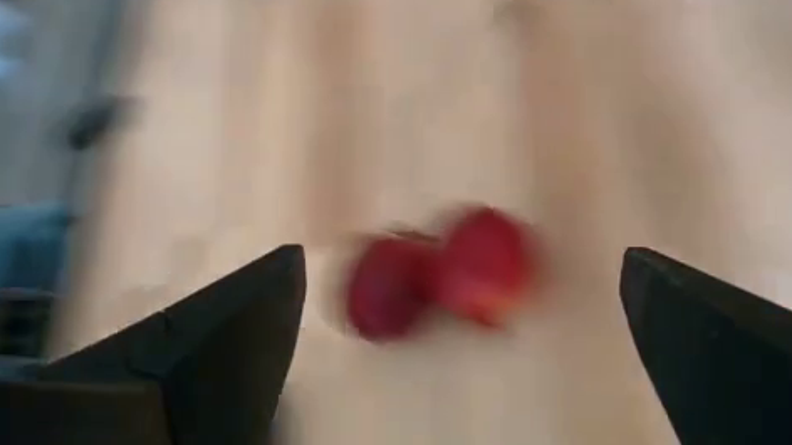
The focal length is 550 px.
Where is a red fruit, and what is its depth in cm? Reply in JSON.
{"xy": [482, 281], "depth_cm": 21.4}
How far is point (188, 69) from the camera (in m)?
0.420
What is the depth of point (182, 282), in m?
0.334
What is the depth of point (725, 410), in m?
0.076
